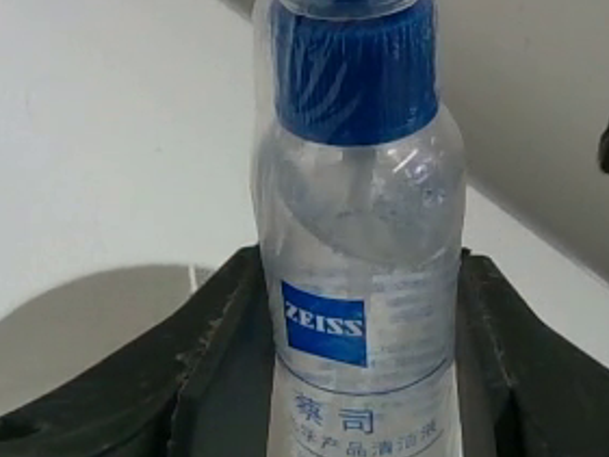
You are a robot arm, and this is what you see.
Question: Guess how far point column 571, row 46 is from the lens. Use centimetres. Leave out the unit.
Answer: 51.6

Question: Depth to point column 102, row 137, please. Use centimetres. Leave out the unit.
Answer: 39.9

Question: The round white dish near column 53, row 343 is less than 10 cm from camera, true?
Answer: no

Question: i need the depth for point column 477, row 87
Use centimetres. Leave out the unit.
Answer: 55.4

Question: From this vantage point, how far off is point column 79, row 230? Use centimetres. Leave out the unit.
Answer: 36.4

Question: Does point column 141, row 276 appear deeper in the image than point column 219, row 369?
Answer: yes

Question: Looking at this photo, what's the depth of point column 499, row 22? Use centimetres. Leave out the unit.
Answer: 52.3

